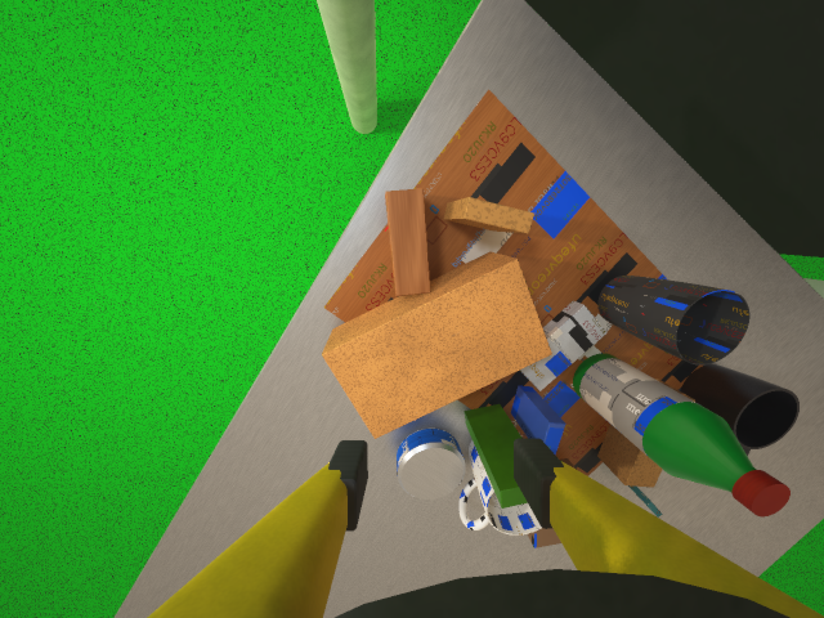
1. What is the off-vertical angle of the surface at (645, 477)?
90 degrees
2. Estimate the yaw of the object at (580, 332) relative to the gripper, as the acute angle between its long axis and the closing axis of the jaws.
44 degrees
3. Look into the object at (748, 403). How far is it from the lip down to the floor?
66 millimetres
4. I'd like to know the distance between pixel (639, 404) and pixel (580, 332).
89 millimetres
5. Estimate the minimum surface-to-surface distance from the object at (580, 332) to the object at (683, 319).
12 millimetres
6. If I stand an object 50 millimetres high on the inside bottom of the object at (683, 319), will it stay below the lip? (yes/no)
Yes
